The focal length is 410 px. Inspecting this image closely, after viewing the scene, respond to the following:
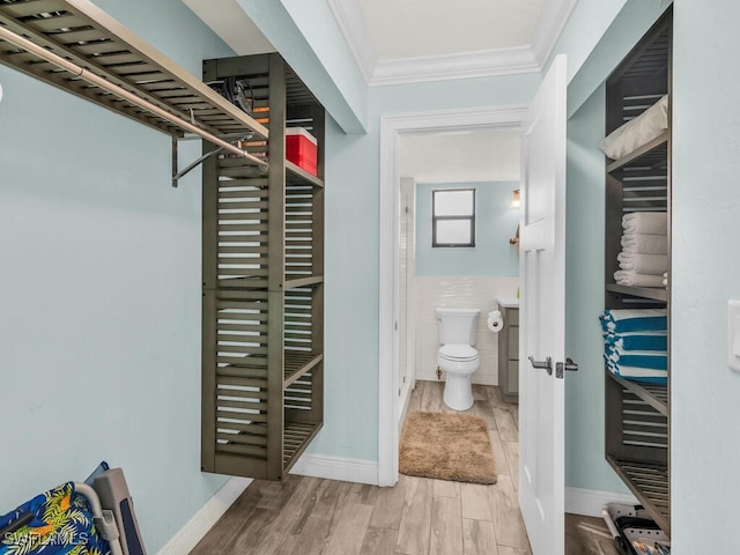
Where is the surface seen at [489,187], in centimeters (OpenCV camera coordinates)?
(136, -102, 464)

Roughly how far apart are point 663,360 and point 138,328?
2.01 metres

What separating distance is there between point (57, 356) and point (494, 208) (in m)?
4.26

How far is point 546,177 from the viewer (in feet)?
5.19

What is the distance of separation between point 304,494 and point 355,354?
32.1 inches

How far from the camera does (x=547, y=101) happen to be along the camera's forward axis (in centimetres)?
159

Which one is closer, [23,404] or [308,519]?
[23,404]

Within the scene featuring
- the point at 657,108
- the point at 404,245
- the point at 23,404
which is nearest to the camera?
the point at 23,404

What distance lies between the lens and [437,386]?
451 centimetres

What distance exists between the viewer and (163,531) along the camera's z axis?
164 centimetres

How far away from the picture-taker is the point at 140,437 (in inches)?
59.3

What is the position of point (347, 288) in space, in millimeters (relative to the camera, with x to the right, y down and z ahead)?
(-134, 65, 2438)

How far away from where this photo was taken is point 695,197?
89 centimetres

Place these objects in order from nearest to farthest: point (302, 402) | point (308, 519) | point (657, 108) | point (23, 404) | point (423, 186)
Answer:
1. point (23, 404)
2. point (657, 108)
3. point (308, 519)
4. point (302, 402)
5. point (423, 186)

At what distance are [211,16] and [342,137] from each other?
35.6 inches

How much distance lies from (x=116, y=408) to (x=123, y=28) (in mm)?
1157

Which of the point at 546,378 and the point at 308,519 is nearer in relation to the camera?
the point at 546,378

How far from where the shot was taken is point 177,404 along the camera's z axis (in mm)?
1702

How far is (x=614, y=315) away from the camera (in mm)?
1767

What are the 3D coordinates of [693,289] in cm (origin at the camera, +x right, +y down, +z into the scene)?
(71, 3, 90)

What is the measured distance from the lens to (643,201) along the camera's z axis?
1.91 metres

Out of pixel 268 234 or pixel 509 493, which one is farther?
pixel 509 493

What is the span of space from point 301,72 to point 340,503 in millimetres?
2105
